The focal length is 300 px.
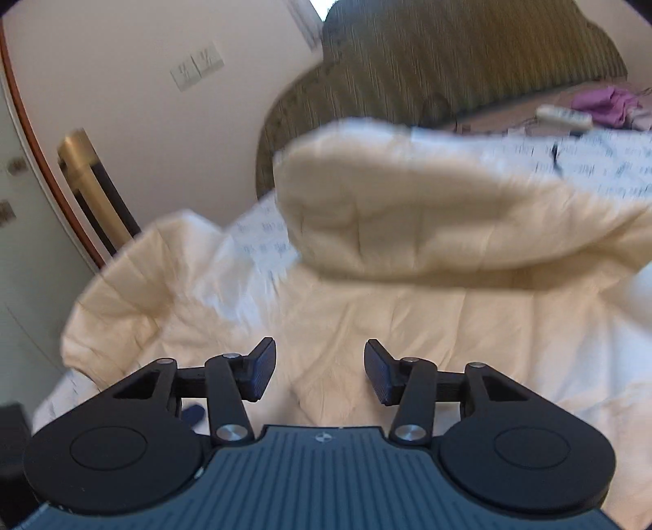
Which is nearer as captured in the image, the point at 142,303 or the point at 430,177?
the point at 430,177

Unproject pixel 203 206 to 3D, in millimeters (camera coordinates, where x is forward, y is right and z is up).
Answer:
(980, -417, 234)

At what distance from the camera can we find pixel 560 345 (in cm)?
13.2

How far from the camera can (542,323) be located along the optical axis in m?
0.149

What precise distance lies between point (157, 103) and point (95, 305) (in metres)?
0.818

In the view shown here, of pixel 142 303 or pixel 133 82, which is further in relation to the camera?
pixel 133 82

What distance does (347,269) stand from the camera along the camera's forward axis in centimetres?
24.8

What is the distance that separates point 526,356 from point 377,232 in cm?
13.2

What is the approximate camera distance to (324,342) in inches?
8.84

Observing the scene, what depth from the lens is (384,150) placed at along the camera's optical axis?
162mm

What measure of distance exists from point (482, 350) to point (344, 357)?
9.3 centimetres

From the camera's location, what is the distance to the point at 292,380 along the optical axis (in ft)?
0.680

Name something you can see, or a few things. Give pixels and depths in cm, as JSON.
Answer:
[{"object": "jacket", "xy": [366, 318], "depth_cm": 22.4}, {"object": "hood", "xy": [428, 220], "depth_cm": 18.5}]

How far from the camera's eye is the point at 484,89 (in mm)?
819

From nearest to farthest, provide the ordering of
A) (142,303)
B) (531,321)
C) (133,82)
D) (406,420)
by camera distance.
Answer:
(406,420) < (531,321) < (142,303) < (133,82)

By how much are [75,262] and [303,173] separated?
1.175 m

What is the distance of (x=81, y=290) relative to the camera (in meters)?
0.893

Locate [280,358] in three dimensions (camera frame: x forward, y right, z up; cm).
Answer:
(22.8, -3.3, -6.5)
